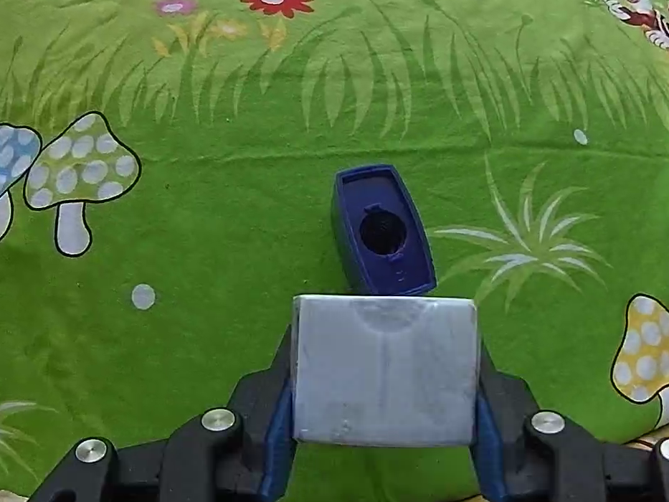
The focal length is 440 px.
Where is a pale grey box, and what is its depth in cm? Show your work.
Pixel: (381, 371)
Opposite edges: (292, 370), (478, 372)
Span in pixels = √((478 − 292)² + (372 − 370)²) = 186 px
Real span ≈ 4.1 cm
Distance from the camera = focal length × real span / span in pixels = 440 × 4.1 / 186 = 9.7 cm
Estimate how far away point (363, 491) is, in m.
0.14
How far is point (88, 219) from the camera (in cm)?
15.2
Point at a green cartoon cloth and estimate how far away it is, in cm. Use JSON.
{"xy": [158, 11], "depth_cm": 20.3}
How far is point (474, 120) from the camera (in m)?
0.22
